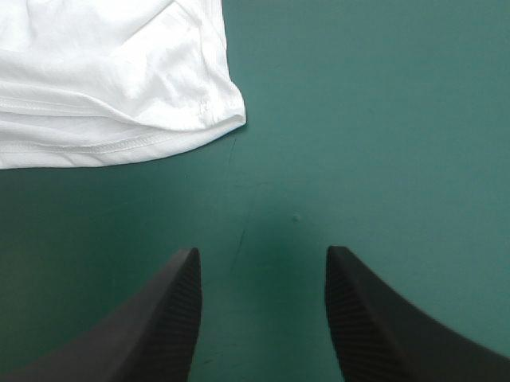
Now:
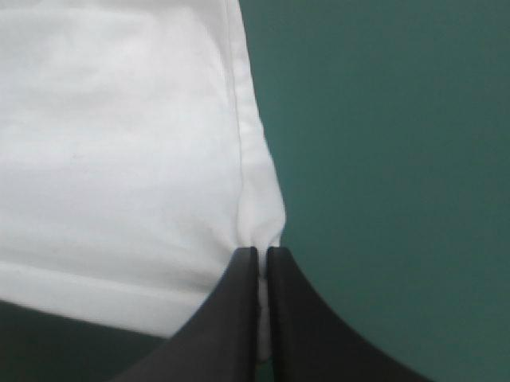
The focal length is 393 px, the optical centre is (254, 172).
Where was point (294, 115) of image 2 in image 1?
out of view
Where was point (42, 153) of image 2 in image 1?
out of view
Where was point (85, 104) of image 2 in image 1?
out of view
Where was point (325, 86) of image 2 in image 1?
out of view
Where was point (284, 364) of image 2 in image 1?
on the gripper
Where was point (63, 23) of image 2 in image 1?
out of view
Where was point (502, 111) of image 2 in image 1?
out of view
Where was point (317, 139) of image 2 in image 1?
out of view
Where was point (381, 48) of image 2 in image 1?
out of view
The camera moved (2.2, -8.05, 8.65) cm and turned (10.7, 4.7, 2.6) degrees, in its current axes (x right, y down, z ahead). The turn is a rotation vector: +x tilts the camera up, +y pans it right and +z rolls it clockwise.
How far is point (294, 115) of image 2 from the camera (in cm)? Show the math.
Match in image 1: out of view, so can't triangulate
Depth ≈ 23.3 cm
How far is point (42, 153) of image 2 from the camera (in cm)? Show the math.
Match in image 1: out of view, so can't triangulate
Depth ≈ 20.2 cm
